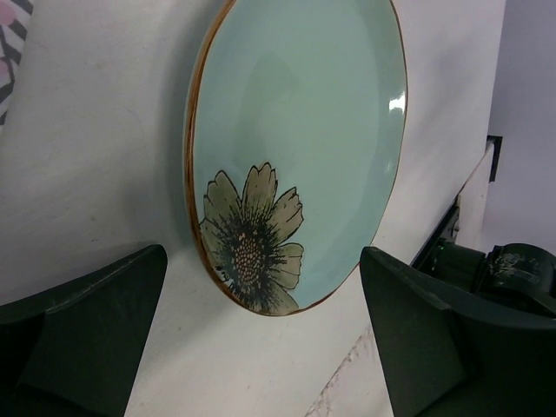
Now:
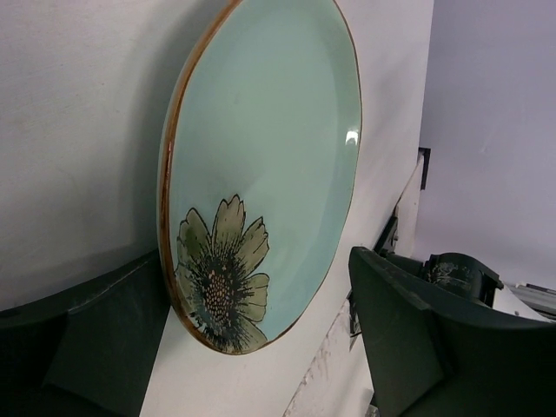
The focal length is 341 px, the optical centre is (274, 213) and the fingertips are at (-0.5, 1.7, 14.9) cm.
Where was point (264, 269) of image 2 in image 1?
[298, 240]
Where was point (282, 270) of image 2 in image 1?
[316, 243]
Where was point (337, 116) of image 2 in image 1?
[378, 92]
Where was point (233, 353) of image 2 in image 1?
[260, 312]
